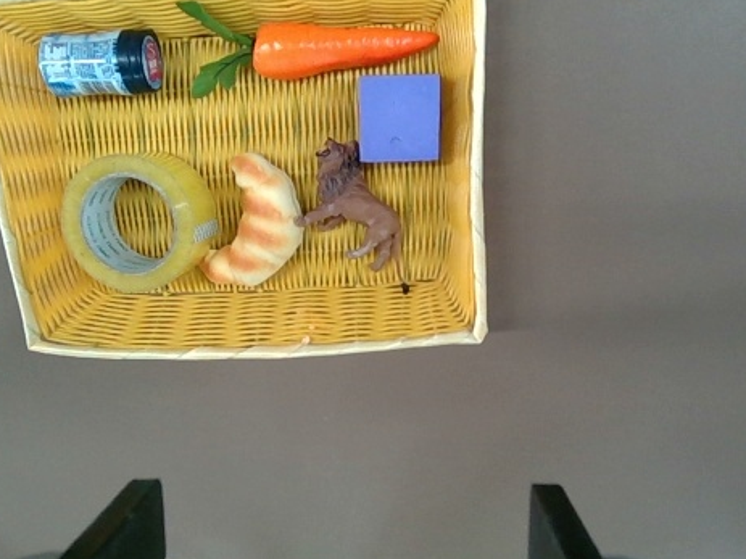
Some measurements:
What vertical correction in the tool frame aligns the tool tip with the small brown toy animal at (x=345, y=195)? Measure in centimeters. Up by 8.1 centimeters.
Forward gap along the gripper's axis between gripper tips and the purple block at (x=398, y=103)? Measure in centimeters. About 31.4 centimeters.
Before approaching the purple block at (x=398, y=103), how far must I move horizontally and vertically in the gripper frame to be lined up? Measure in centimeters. Right by 1.7 centimeters, up by 14.8 centimeters.
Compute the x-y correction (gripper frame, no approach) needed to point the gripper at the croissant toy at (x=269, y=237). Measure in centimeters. Left by 8.8 centimeters, up by 4.7 centimeters.
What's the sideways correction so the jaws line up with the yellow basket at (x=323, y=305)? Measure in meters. Left by 0.047 meters.
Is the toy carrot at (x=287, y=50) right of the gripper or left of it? Left.
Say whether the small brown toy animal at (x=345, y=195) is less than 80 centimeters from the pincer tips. Yes.
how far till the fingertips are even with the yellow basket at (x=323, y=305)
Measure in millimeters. About 382 millimeters.
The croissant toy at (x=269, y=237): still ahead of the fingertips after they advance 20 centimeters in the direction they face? Yes.
